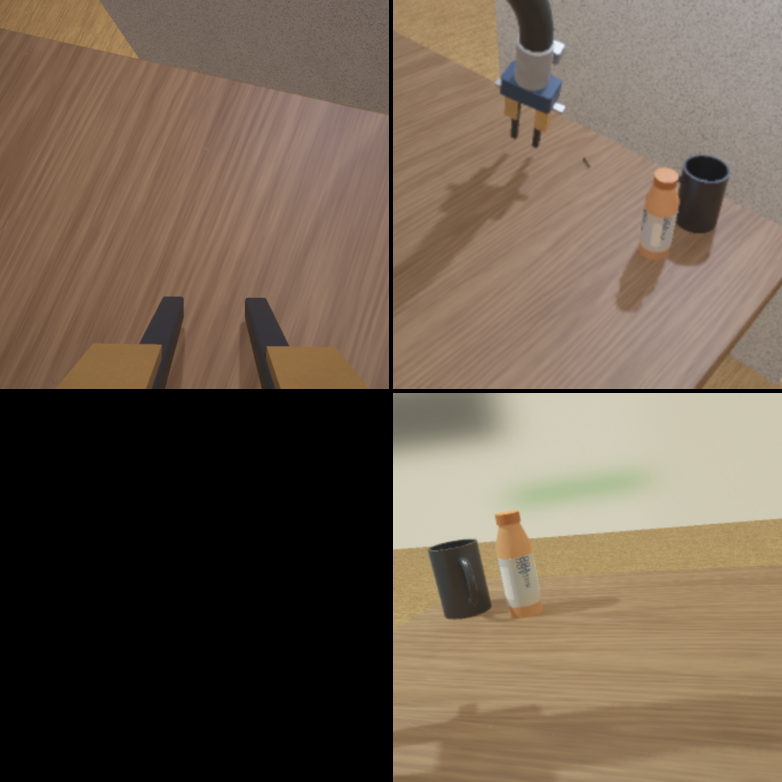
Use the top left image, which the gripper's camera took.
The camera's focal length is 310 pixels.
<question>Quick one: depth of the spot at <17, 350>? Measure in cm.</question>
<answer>19.7 centimeters</answer>
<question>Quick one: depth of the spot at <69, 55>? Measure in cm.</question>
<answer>24.9 centimeters</answer>
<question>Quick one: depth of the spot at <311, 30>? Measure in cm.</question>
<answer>57.0 centimeters</answer>
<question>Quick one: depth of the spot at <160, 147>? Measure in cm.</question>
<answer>20.4 centimeters</answer>
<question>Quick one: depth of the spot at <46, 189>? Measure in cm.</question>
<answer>22.2 centimeters</answer>
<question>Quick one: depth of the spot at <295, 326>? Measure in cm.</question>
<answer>15.5 centimeters</answer>
